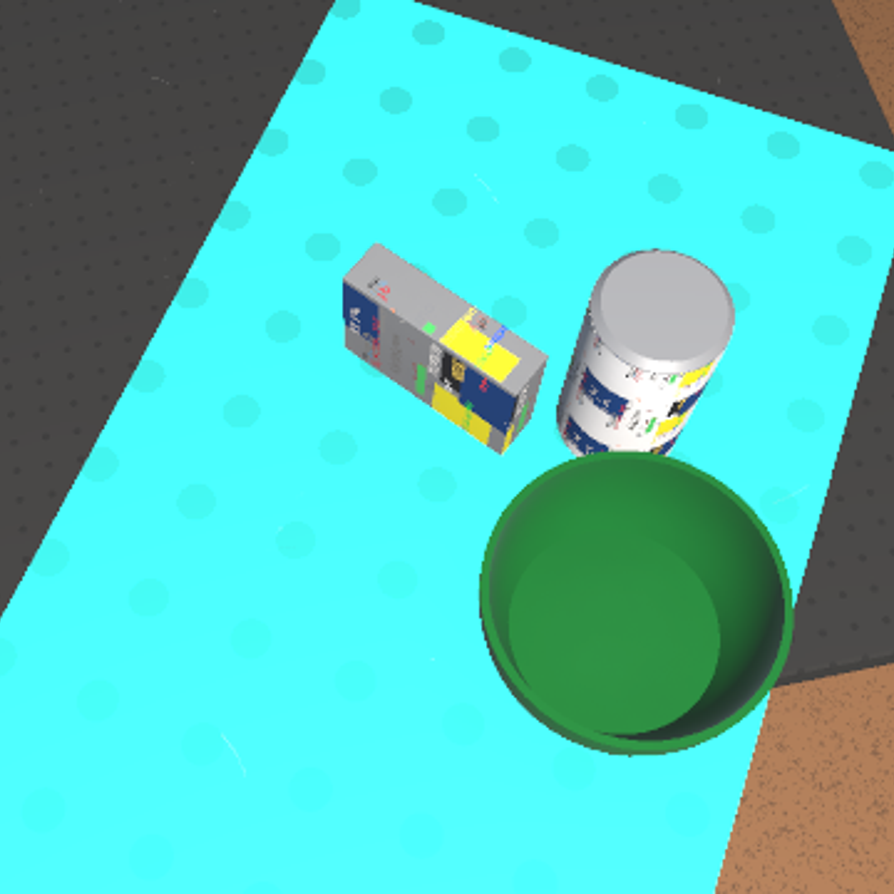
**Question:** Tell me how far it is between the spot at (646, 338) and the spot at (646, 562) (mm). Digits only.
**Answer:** 134

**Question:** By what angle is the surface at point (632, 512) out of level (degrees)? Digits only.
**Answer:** 66

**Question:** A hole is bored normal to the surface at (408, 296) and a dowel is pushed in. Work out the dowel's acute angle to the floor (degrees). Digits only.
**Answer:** 90

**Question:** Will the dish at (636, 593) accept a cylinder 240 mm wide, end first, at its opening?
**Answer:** no

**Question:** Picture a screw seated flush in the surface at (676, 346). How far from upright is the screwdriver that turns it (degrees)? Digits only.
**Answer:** 0

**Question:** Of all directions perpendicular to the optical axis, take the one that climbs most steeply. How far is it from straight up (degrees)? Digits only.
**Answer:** 65

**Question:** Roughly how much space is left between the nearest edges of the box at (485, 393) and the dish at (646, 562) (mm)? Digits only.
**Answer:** 38

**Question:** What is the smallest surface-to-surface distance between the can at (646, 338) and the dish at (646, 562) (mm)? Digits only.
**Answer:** 13

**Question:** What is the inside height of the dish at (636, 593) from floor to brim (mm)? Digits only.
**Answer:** 57

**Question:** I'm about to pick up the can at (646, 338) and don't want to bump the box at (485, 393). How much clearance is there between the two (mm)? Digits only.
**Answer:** 13

